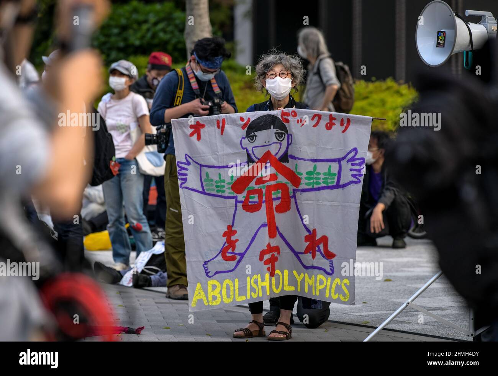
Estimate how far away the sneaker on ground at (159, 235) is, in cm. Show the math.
Opposite edges: (151, 234), (165, 234)
Real size ≈ 18.8 cm
Size in the image = 165 − 151 = 14 px
Focal length ≈ 1460 px
Distance from the camera = focal length × real size / size in the image = 1460 × 18.8 / 14 = 1960.6 cm
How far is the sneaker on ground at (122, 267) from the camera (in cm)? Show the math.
Opposite edges: (113, 265), (129, 269)
Real size ≈ 18.4 cm
Size in the image = √((129 − 113)² + (269 − 265)²) = 16 px
Distance from the camera = focal length × real size / size in the image = 1460 × 18.4 / 16 = 1679.0 cm
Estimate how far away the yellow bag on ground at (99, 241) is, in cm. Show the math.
Opposite edges: (83, 241), (110, 241)
Real size ≈ 36.5 cm
Size in the image = 110 − 83 = 27 px
Distance from the camera = focal length × real size / size in the image = 1460 × 36.5 / 27 = 1973.7 cm
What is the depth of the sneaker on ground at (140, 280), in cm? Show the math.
Opposite edges: (132, 280), (151, 280)
Real size ≈ 20.0 cm
Size in the image = 151 − 132 = 19 px
Distance from the camera = focal length × real size / size in the image = 1460 × 20.0 / 19 = 1536.8 cm
